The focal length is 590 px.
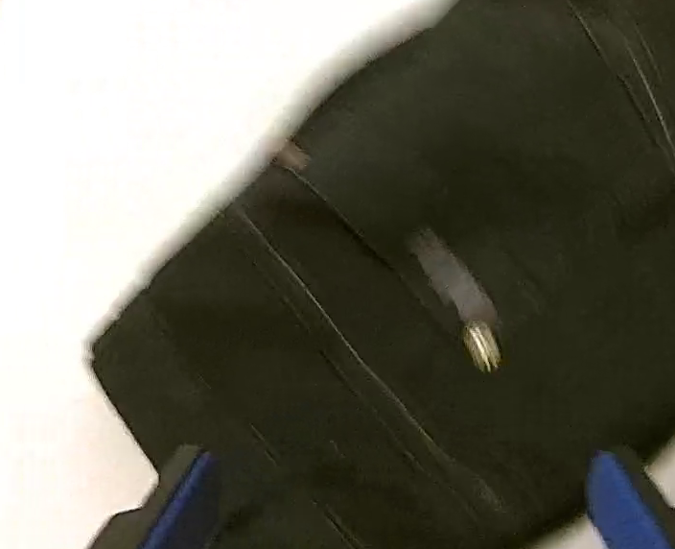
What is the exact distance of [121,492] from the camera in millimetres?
271

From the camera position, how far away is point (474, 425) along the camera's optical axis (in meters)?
0.20

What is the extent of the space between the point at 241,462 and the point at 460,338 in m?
0.10

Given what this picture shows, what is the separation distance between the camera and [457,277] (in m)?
0.22

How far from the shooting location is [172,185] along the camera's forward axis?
0.36 m

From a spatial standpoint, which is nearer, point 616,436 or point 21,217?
point 616,436

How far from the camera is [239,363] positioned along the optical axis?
0.23m

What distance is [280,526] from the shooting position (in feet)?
0.67

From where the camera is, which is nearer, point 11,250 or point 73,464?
point 73,464

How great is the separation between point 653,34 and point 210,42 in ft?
1.05

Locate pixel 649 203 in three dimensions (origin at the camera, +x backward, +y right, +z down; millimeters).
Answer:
(-205, 119, -28)

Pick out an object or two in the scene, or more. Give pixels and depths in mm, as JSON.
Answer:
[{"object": "white bed", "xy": [39, 166], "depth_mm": 438}, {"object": "metal button", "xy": [483, 347], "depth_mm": 207}]

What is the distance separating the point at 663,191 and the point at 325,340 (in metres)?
0.14

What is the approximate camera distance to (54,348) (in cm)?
33.4

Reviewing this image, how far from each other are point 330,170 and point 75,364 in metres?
0.19

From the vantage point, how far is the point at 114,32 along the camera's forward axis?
1.661 ft

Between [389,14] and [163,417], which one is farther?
[389,14]

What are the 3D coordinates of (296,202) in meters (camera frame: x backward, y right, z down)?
(-0.256, -0.018, -0.031)
